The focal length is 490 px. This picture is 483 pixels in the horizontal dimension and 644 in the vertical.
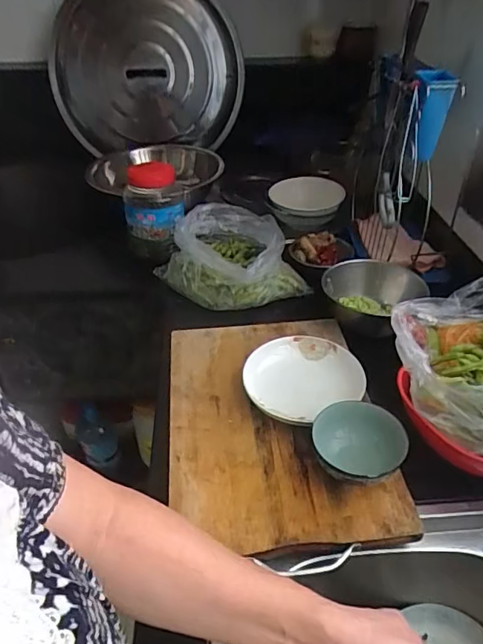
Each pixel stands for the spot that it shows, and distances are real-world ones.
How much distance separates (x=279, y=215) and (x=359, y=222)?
0.183m

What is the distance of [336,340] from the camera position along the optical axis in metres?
0.777

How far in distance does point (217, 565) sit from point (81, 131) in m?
1.213

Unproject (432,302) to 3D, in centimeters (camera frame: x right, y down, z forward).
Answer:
(26.6, -2.8, 67.9)

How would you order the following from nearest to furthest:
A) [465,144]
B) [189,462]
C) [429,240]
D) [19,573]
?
[19,573] → [189,462] → [465,144] → [429,240]

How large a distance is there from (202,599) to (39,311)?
2.743ft

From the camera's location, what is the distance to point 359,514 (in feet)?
1.859

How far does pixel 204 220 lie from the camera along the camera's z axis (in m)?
0.981

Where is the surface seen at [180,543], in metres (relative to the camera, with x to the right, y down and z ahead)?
(-0.048, 0.175, 0.384)

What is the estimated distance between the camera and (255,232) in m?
0.976

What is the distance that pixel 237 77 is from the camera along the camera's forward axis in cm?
124.2

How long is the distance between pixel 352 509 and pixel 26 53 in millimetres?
1311

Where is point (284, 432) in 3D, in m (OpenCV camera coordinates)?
(0.059, 0.149, 0.658)

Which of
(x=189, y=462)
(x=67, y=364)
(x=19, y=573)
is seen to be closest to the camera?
(x=19, y=573)

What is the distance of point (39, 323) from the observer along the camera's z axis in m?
1.077

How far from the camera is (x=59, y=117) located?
1.287 meters

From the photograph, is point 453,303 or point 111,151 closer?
point 453,303

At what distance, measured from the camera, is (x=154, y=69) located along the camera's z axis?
3.969 feet

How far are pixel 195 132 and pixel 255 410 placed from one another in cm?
99.0

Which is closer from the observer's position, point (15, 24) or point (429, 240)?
point (429, 240)

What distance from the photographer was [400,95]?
796 mm

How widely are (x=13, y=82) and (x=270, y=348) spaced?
1.042 meters
